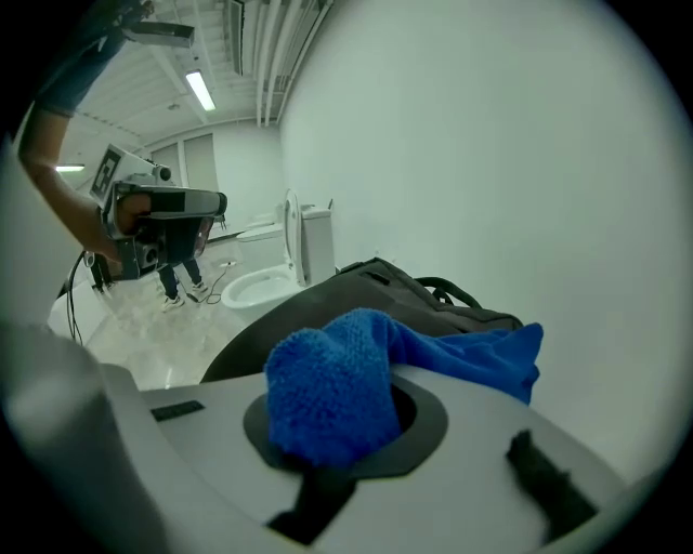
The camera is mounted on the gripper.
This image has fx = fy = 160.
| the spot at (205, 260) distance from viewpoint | 2352 mm |
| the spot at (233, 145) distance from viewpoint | 2688 mm |
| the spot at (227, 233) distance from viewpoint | 3425 mm |
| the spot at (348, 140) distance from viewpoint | 906 mm |
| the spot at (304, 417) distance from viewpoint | 58 mm |
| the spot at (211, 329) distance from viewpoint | 1045 mm |
